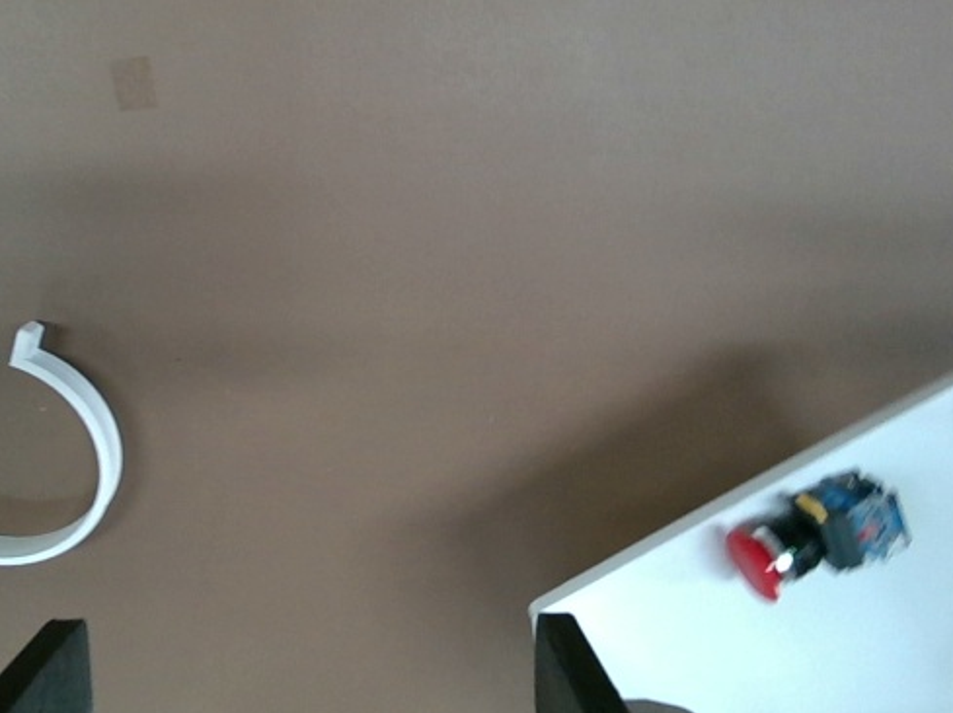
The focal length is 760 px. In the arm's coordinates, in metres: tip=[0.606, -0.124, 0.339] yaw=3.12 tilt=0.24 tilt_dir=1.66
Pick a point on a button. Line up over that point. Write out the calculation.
Button: at (811, 540)
Spot straight below the gripper: (333, 272)
Error right in the picture ≈ 0.250 m
Error up in the picture ≈ -0.115 m
Picture right, in the arm's axes = (cos(yaw), sin(yaw)) = (cos(3.12), sin(3.12)) = (-1.000, 0.022)
Picture up, in the arm's axes = (-sin(yaw), cos(yaw)) = (-0.022, -1.000)
Move = error right × picture right + error up × picture up = 0.250 × (-1.000, 0.022) + (-0.115) × (-0.022, -1.000) = (-0.247, 0.121) m
Goal = tip + move = (0.606, -0.124) + (-0.247, 0.121) = (0.359, -0.003) m
Length of the move = √((-0.247)² + 0.121²) = 0.275 m
Already lined up (within 0.02 m)? 0.275 ≥ 0.02, so no
